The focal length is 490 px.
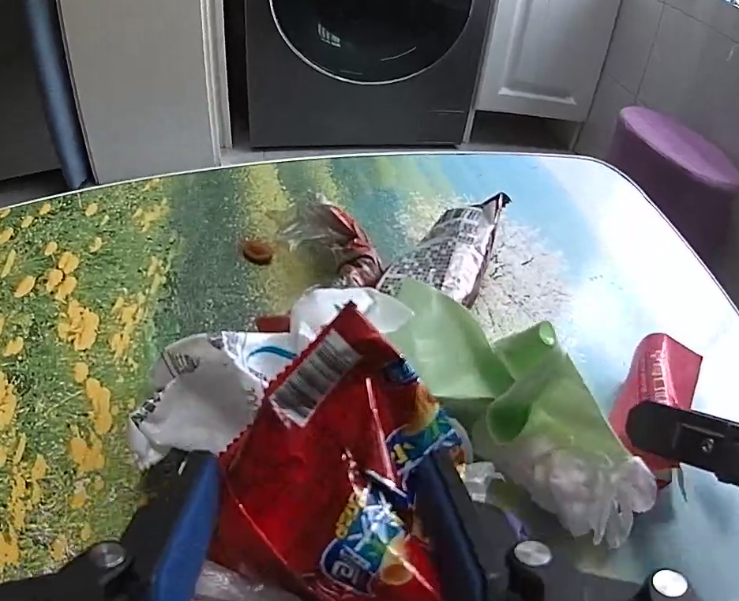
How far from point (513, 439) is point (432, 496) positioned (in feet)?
0.23

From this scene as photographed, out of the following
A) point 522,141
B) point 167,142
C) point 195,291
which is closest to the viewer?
point 195,291

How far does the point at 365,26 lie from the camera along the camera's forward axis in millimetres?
1009

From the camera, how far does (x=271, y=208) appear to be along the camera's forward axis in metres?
0.28

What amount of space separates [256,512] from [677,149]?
3.303 ft

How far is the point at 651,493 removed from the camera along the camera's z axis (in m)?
0.14

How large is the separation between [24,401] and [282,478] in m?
0.15

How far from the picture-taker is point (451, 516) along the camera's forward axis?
8.7 centimetres

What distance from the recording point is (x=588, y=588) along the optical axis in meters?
0.07

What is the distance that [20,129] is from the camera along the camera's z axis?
0.90 meters

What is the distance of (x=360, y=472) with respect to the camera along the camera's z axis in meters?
0.10

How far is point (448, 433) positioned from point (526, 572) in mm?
49

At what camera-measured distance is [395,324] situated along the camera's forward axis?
0.528 feet

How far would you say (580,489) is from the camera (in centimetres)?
14.2

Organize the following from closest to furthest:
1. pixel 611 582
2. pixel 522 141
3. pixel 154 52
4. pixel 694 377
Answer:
pixel 611 582 < pixel 694 377 < pixel 154 52 < pixel 522 141

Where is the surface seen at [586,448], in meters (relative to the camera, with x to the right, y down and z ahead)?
(0.073, 0.047, 0.145)

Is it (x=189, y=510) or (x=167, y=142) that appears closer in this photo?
(x=189, y=510)

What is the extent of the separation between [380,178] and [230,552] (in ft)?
0.82

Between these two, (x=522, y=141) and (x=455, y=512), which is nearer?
(x=455, y=512)

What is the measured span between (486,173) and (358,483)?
0.911ft

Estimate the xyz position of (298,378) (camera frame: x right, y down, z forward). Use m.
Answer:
(-0.017, 0.018, 0.111)

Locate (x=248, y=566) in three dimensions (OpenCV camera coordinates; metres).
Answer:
(-0.028, 0.064, 0.102)

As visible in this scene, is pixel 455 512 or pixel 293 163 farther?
pixel 293 163
